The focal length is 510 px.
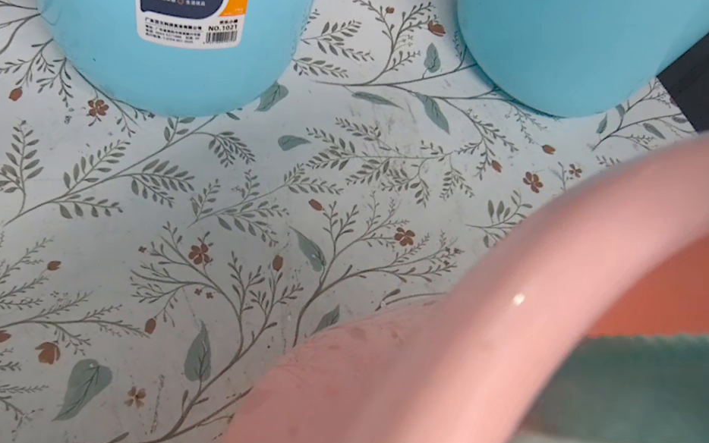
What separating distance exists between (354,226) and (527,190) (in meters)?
0.150

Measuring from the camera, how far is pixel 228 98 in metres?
0.323

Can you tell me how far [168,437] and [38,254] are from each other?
0.388 ft

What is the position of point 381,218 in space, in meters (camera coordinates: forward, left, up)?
(0.353, -0.016, 0.000)

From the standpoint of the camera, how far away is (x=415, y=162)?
38.8 centimetres

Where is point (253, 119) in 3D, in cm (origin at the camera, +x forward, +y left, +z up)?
(35.7, 7.1, 6.3)

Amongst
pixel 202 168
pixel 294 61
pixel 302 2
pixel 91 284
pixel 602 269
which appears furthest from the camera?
pixel 294 61

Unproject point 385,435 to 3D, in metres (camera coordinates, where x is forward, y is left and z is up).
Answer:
(0.058, -0.003, -0.024)

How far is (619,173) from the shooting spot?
0.082 m

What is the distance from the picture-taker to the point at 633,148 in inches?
19.10

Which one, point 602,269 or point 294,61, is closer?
point 602,269

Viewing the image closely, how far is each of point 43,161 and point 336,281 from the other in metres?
0.186

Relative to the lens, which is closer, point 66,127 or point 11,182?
point 11,182

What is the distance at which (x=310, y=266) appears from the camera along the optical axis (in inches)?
12.42

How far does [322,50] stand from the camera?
1.352 ft

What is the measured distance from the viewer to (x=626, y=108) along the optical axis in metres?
0.509

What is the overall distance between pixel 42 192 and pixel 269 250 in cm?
13.4

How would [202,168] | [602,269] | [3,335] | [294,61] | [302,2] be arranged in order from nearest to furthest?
[602,269]
[3,335]
[302,2]
[202,168]
[294,61]

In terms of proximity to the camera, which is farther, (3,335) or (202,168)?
(202,168)

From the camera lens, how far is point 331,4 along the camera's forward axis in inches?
17.37

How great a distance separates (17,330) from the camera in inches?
9.31

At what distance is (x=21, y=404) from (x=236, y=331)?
0.372 ft
